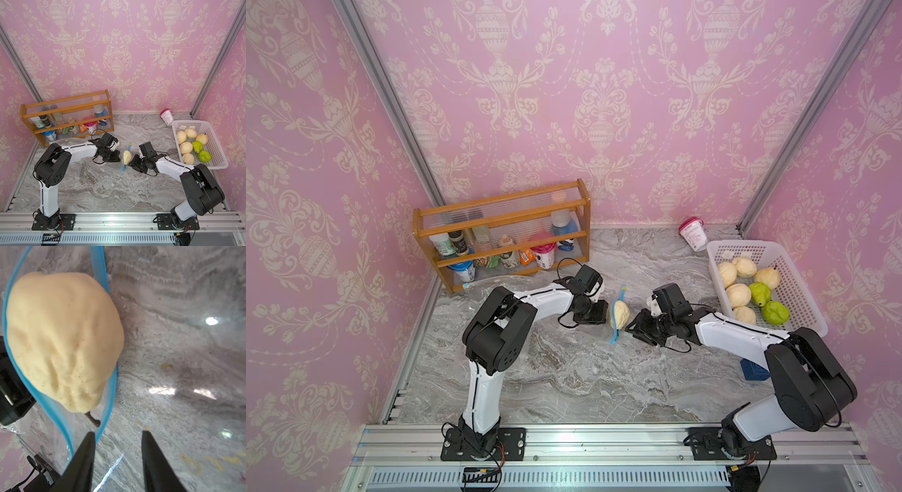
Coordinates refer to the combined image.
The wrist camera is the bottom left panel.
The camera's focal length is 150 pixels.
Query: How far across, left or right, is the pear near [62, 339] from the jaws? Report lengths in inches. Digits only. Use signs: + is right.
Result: -1.1
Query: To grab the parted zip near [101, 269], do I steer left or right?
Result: left
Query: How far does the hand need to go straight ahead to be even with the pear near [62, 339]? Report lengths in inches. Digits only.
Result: 0.3
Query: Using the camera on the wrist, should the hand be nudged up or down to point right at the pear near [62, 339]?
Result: up
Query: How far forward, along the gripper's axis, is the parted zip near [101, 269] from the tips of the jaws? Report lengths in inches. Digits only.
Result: 2.6
